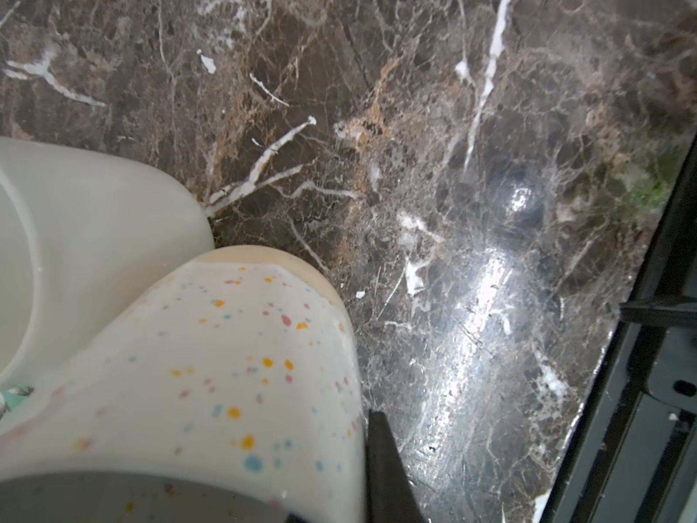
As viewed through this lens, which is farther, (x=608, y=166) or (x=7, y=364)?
(x=608, y=166)

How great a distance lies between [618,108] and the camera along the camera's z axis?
0.474 feet

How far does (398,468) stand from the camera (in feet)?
0.228

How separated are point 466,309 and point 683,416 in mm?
122

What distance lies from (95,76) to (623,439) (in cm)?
35.3

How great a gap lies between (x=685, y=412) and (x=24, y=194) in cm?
29.2

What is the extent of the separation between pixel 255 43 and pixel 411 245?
0.135m

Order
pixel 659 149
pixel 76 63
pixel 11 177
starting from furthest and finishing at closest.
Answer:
1. pixel 76 63
2. pixel 659 149
3. pixel 11 177

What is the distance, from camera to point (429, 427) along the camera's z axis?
0.543 feet

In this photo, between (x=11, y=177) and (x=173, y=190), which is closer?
(x=11, y=177)

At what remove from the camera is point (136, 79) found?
0.562ft

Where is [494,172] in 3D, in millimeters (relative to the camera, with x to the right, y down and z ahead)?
(77, -44, 153)

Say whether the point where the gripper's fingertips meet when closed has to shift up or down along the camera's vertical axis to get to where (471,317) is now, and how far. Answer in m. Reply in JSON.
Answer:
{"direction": "up", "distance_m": 0.021}

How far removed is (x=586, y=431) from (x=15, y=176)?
262 millimetres

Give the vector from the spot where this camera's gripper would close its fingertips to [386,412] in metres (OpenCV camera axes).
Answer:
(0.021, 0.031, 0.072)

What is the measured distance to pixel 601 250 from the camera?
0.491 ft

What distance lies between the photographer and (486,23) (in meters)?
0.148

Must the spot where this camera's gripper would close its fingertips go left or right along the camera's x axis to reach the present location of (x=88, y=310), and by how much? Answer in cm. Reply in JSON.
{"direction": "left", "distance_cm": 8.9}

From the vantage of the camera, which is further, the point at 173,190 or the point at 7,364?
the point at 173,190

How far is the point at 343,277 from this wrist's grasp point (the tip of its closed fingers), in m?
0.081

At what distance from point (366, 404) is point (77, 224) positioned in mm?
151

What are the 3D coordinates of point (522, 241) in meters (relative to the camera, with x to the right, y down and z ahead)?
(0.092, -0.010, 0.154)

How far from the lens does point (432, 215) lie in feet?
0.517

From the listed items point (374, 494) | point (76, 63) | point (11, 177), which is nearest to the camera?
point (374, 494)

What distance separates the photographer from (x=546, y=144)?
14.9 cm

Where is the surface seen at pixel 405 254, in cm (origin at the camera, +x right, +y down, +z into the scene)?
(3.2, -0.3, 16.1)

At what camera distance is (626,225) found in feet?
0.484
